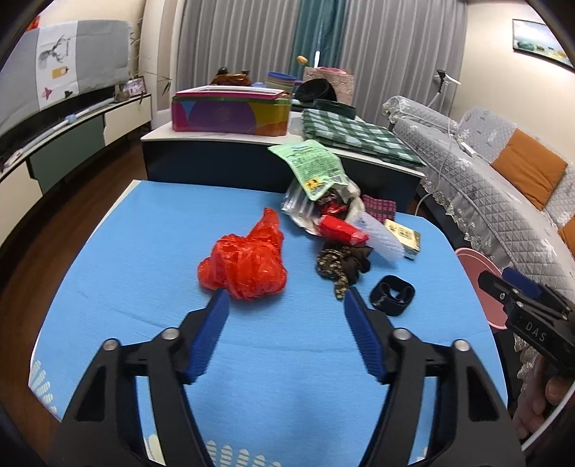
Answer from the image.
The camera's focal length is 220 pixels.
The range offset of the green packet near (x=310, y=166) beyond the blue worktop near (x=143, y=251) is 59 millimeters.
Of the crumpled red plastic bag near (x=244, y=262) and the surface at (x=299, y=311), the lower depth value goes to the crumpled red plastic bag near (x=244, y=262).
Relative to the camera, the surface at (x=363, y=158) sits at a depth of 375 millimeters.
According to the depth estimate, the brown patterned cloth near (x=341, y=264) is 268 millimeters from the camera.
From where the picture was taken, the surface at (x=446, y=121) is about 1363 millimeters away.
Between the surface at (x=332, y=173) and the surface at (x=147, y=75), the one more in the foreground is the surface at (x=332, y=173).
